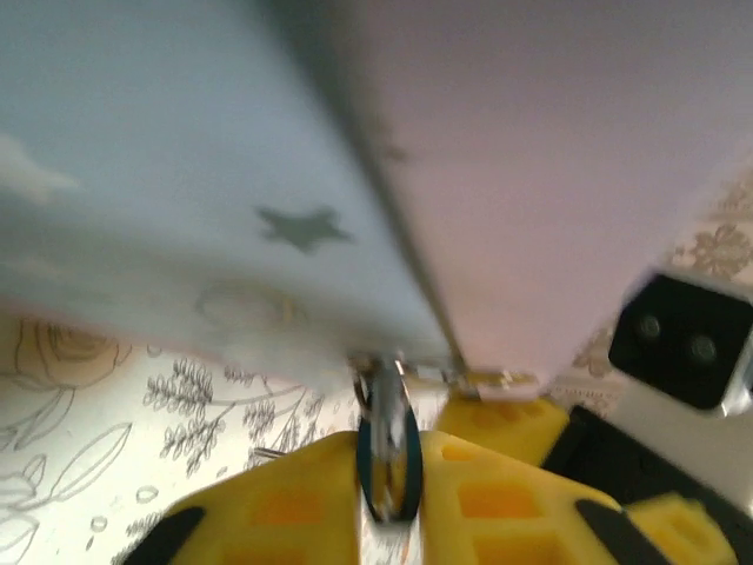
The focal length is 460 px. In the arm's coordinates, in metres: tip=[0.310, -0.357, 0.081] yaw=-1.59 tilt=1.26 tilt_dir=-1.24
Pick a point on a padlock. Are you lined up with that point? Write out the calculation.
Padlock: pixel (386, 426)
Spot straight below the gripper: (149, 413)
Offset right in the picture ≈ -0.015 m (as if seen from straight overhead; perspective puts the point's pixel right of the landing spot)
Offset up in the picture ≈ 0.012 m (as if seen from straight overhead; perspective puts the point's pixel below the landing spot)
Picture right, in the arm's axes = (cos(yaw), sin(yaw)) = (cos(-1.59), sin(-1.59)) = (-0.019, -1.000)
Picture up, in the arm's axes = (-sin(yaw), cos(yaw)) = (1.000, -0.019)
Move = offset right × picture right + offset up × picture up = -0.015 × (-0.019, -1.000) + 0.012 × (1.000, -0.019) = (0.012, 0.015) m
Goal = tip + move = (0.310, -0.357) + (0.012, 0.015) = (0.322, -0.342) m
Distance to move = √(0.012² + 0.015²) = 0.019 m
Lined up (within 0.02 m)? 0.019 < 0.02, so yes
